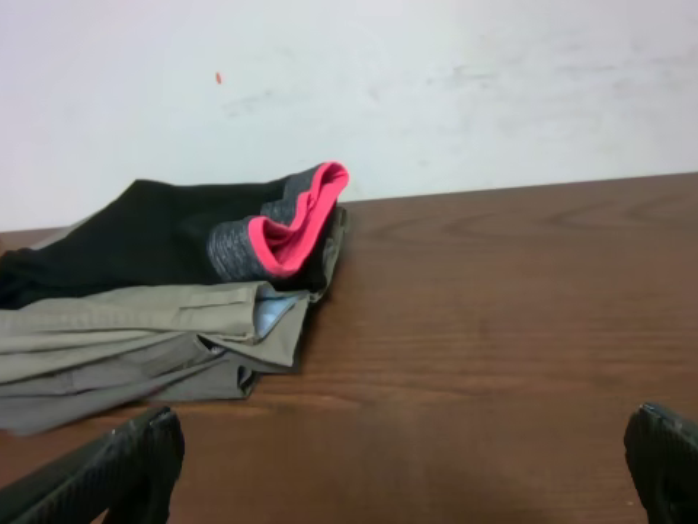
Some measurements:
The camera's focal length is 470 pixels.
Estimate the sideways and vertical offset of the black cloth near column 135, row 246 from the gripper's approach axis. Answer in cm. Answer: 22.5 centimetres left / 8.7 centimetres down.
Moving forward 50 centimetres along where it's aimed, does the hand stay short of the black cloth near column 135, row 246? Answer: No.
